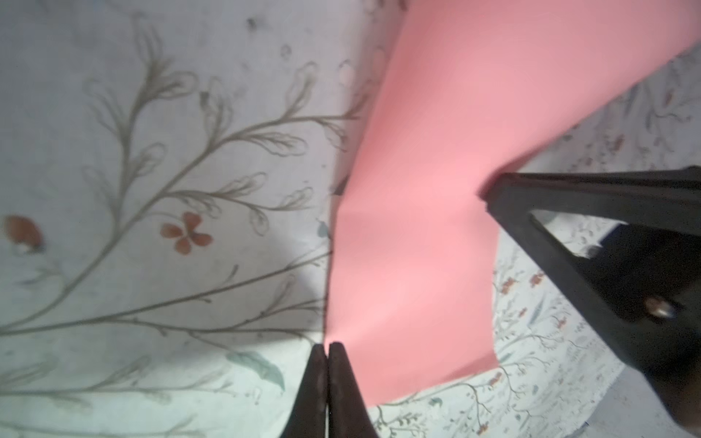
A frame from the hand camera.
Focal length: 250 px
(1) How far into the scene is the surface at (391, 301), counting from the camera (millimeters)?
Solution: 115
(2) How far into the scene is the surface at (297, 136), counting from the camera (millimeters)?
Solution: 74
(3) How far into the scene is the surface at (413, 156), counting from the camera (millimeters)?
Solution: 89
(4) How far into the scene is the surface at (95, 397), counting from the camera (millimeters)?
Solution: 76
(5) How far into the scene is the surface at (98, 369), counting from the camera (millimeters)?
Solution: 73
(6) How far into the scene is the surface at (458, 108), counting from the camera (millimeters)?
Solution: 86
